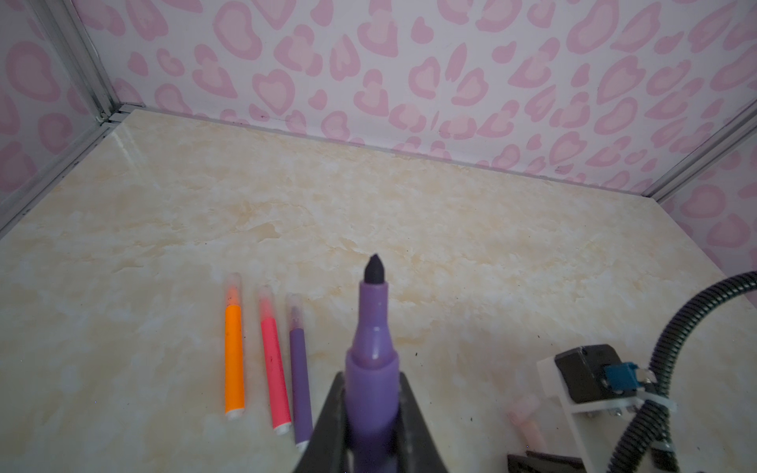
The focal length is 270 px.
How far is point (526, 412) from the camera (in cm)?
28.5
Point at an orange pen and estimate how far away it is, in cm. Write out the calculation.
Pixel: (235, 357)
Edges: (231, 274), (235, 418)
Span in pixels = sqrt((235 - 231)**2 + (418 - 274)**2) = 144 px
Actual span ~ 13.9 cm
Depth = focal length * actual span / span in pixels = 270 * 13.9 / 144 = 26.1 cm
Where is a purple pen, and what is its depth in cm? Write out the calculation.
Pixel: (371, 370)
Edges: (345, 363), (398, 363)
Span in pixels = 398 - 345 = 53 px
Actual span ~ 1.4 cm
Depth = focal length * actual span / span in pixels = 270 * 1.4 / 53 = 7.1 cm
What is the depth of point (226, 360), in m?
0.251
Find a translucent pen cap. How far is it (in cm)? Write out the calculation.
Pixel: (293, 299)
Edges: (293, 293), (295, 328)
Span in pixels = sqrt((295 - 293)**2 + (328 - 293)**2) = 35 px
Actual span ~ 3.8 cm
Depth = focal length * actual span / span in pixels = 270 * 3.8 / 35 = 29.3 cm
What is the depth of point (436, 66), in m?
0.457
